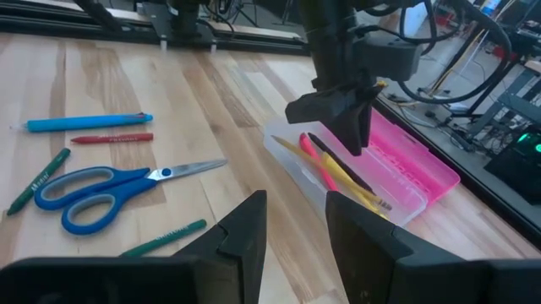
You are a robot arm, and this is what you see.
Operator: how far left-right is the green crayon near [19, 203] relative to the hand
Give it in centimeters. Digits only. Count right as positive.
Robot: -24
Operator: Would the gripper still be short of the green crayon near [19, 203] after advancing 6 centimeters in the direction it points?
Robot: Yes.
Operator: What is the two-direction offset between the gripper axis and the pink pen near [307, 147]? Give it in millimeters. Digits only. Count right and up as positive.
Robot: 43, -81
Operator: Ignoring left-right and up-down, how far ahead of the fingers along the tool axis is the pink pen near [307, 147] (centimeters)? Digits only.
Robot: 30
